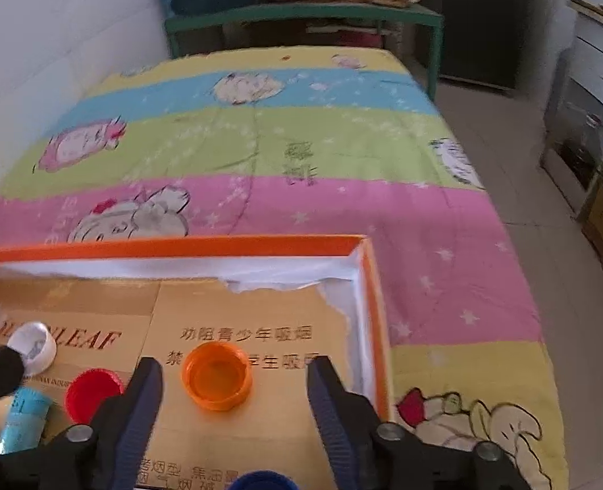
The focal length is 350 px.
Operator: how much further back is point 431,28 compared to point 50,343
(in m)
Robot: 0.726
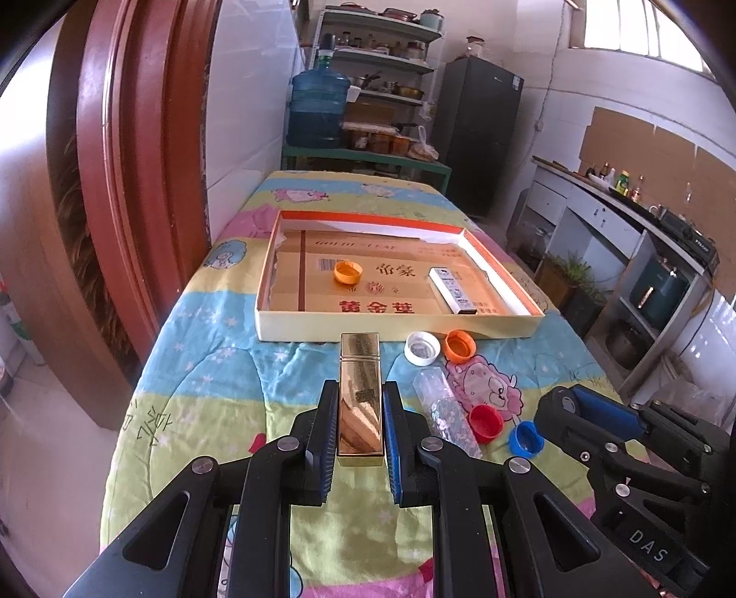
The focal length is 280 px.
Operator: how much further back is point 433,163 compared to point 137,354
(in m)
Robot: 0.884
